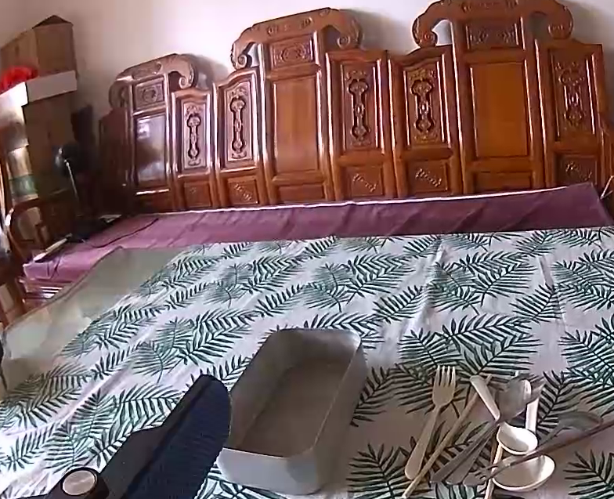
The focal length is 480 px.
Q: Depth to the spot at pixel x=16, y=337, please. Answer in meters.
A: 0.9 m
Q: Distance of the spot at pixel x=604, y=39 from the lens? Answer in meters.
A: 1.2 m
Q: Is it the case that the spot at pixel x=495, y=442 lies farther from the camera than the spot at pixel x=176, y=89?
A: no
